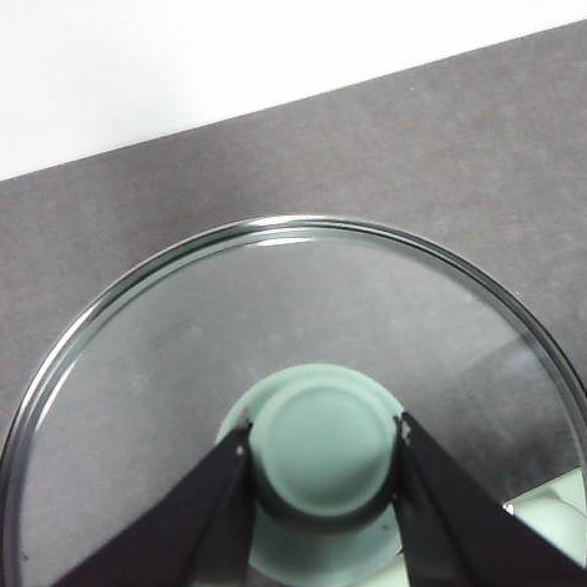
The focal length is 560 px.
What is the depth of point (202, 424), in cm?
38.4
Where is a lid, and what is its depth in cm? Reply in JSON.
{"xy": [197, 343], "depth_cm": 39.8}
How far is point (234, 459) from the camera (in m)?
0.10
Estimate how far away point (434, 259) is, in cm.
17.1
